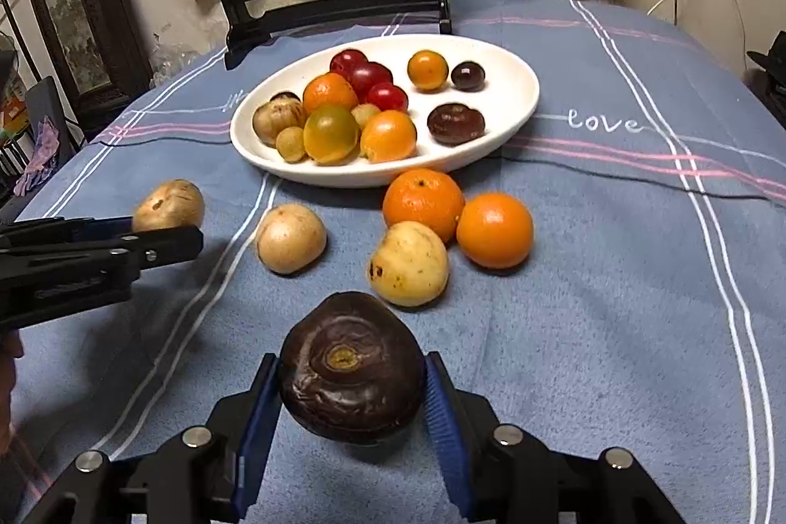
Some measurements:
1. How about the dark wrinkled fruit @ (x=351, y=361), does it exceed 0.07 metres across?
No.
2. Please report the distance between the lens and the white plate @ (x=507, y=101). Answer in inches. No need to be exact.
11 inches.
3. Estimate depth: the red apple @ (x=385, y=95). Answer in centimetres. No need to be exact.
28 centimetres.
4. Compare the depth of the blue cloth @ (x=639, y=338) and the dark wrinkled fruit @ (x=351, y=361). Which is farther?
The blue cloth.
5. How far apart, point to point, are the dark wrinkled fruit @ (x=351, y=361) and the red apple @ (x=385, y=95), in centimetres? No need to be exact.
23 centimetres.
